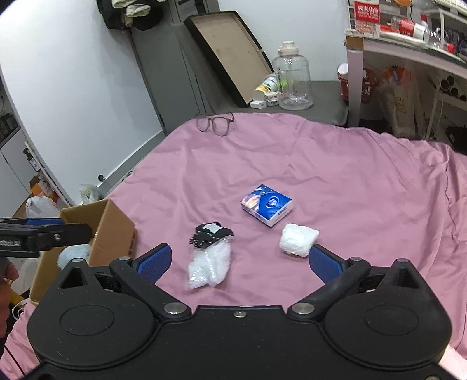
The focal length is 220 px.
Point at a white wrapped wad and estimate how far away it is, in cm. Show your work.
Pixel: (298, 240)
Edges: (294, 255), (302, 225)
Span in pixels = sqrt((302 - 294)^2 + (255 - 225)^2) = 31 px
True span: about 4.0 cm
Depth = focal length * true span / span in pixels = 220 * 4.0 / 31 = 28.4 cm
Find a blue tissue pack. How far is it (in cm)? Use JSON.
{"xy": [266, 205], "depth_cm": 33.3}
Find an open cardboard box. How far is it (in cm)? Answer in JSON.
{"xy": [112, 231], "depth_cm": 30.0}
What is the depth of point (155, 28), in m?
1.006
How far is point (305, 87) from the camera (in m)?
0.618
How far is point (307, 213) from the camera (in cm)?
32.9
